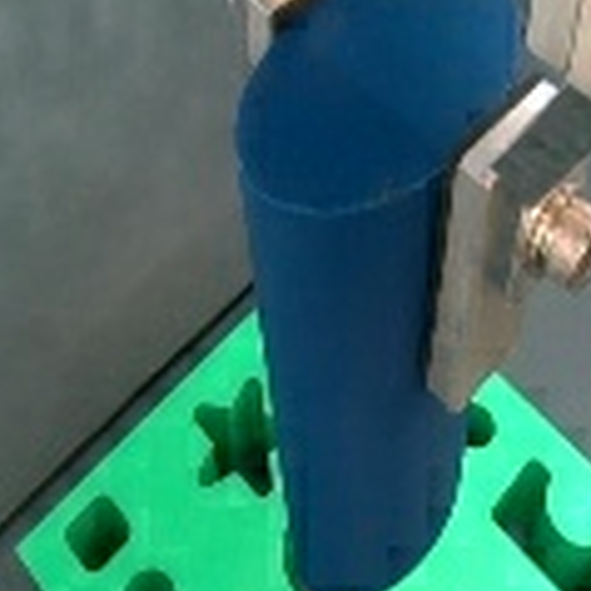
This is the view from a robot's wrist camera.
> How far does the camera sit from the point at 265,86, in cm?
I'd say 13.7 centimeters.
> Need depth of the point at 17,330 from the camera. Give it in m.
0.435 meters, roughly.
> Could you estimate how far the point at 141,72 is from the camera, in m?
Estimated at 0.489 meters.
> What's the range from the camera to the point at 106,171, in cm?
It's roughly 46.8 centimeters from the lens.
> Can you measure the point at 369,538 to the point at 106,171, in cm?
Somewhere around 33.4 centimeters.
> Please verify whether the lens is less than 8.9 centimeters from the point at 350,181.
No.
